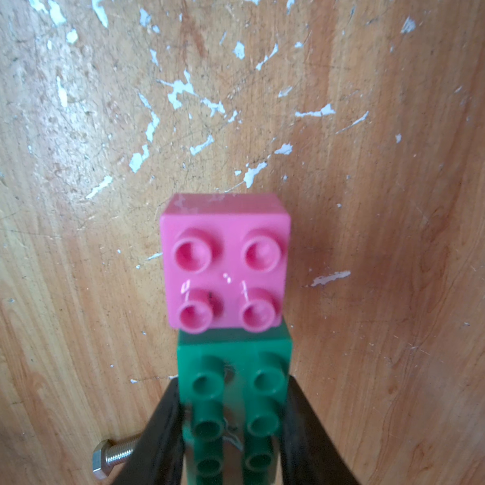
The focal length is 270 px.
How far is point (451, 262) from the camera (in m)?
0.194
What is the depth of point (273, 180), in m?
0.162
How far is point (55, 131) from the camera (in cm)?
14.3
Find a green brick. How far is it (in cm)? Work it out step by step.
Pixel: (234, 364)
Edges: (186, 408), (284, 401)
Size in the image = √((284 - 186)² + (408 - 401)²) = 98 px
True size ≈ 2.9 cm
Distance = focal length × true size / size in the image = 270 × 2.9 / 98 = 8.0 cm
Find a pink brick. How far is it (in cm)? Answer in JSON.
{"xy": [223, 235], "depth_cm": 6.7}
